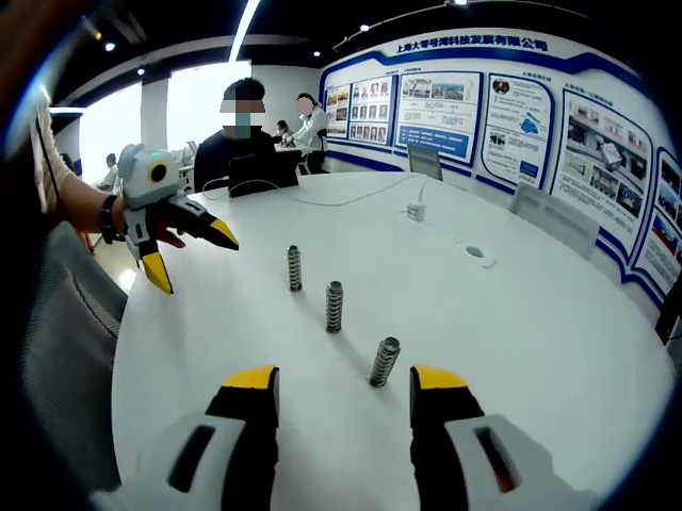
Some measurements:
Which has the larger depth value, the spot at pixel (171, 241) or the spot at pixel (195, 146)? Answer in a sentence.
The more distant is the spot at pixel (195, 146).

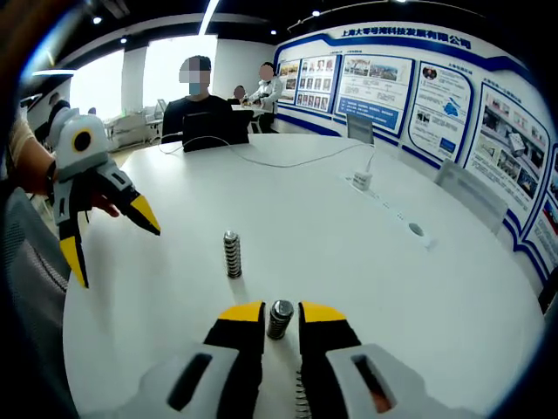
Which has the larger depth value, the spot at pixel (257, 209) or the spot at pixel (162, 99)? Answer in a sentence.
The more distant is the spot at pixel (162, 99).

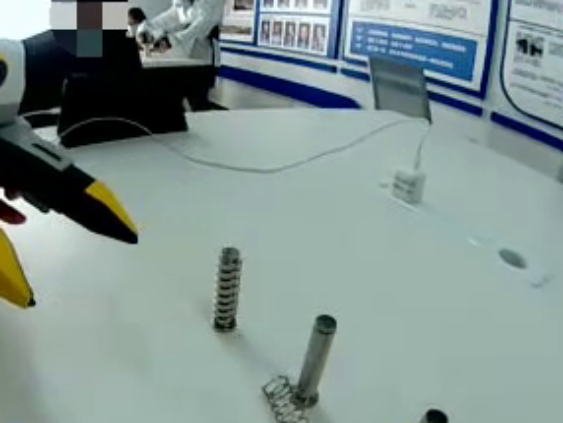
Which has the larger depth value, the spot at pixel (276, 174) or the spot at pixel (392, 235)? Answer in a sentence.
The more distant is the spot at pixel (276, 174).

